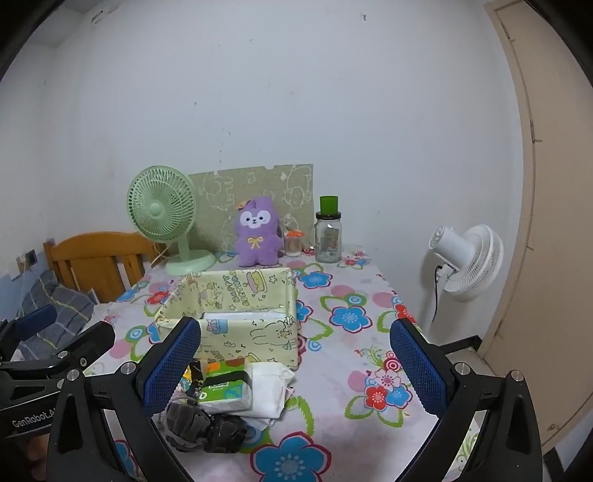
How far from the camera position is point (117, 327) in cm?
36.7

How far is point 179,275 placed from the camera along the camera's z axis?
23.96 inches

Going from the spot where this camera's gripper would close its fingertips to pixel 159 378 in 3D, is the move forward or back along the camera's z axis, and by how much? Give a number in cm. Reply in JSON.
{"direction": "back", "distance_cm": 6.5}

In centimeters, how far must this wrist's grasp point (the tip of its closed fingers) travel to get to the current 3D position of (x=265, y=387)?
15.9

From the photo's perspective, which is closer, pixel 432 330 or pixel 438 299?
pixel 438 299

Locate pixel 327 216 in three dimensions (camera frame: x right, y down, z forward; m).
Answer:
(0.089, -0.101, 0.607)

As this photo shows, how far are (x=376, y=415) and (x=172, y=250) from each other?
2.655 ft

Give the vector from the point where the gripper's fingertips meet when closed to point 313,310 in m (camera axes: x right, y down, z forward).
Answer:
(0.036, 0.075, 0.309)

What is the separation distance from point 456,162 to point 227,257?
921mm

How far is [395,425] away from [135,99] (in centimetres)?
113.3

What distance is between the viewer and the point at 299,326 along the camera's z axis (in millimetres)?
396

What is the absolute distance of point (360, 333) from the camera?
36.5cm

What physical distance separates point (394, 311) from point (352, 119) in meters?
0.593

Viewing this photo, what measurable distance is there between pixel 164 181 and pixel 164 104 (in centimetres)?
38.5

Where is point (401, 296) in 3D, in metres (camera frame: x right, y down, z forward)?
(0.439, 0.175, 0.859)

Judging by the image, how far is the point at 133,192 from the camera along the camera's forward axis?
48.1 cm

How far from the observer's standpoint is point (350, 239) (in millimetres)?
776

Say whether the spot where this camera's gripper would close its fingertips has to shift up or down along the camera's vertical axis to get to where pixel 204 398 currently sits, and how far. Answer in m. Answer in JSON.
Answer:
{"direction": "down", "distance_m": 0.115}

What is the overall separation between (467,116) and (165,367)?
109.1 centimetres

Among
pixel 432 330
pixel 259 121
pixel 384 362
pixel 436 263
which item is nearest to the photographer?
pixel 384 362

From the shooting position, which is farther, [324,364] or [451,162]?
[451,162]

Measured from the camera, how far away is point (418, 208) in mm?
736

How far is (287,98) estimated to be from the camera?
0.609 m

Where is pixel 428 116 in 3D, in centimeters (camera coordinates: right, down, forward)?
(48.7, -50.1, 61.4)

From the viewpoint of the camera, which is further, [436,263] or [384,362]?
[436,263]

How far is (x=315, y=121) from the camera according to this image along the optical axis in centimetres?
63.8

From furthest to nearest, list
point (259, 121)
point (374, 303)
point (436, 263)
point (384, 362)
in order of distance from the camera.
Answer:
point (436, 263), point (259, 121), point (374, 303), point (384, 362)
